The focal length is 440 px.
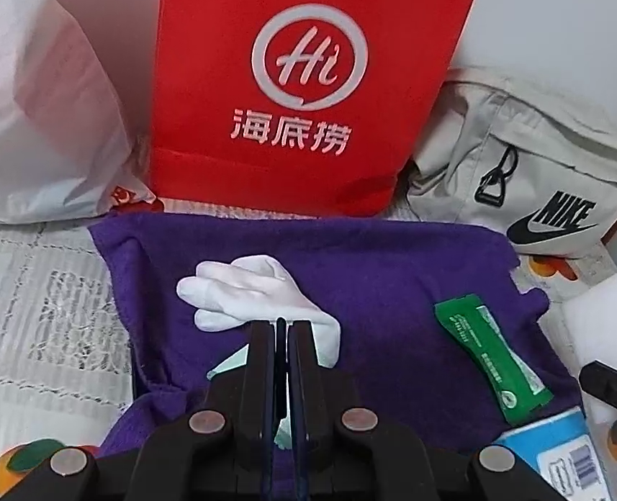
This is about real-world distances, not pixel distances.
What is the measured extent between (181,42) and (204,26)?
21 millimetres

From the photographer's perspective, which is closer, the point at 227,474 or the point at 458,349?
the point at 227,474

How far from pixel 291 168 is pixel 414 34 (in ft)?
0.495

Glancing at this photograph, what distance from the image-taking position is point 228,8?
26.5 cm

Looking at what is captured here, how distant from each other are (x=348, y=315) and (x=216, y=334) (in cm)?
10.7

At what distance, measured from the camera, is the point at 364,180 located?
390 mm

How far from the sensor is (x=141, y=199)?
0.370 meters

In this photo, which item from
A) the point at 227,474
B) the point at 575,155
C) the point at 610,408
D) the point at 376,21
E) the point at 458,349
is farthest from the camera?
the point at 575,155

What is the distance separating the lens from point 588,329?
220mm

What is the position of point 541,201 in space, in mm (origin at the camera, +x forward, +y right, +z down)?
(416, 245, -48)

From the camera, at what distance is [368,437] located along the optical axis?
7.2cm

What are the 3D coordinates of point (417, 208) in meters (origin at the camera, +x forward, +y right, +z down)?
(0.462, 0.117, -0.044)

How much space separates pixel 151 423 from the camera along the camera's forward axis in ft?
0.717

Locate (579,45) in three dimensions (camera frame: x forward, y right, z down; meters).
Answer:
(0.452, 0.360, -0.257)

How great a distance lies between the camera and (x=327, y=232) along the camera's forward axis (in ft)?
1.210

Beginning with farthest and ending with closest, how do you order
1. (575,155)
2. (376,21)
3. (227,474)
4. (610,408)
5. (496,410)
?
(575,155) → (496,410) → (376,21) → (610,408) → (227,474)

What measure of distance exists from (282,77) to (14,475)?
0.325m

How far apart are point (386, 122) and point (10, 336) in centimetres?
33.0

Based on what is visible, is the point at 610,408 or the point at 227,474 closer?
the point at 227,474

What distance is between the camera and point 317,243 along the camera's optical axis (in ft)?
1.215

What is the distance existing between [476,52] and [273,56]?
280mm

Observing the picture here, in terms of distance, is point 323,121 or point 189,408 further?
point 323,121

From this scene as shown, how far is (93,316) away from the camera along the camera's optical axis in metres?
0.285
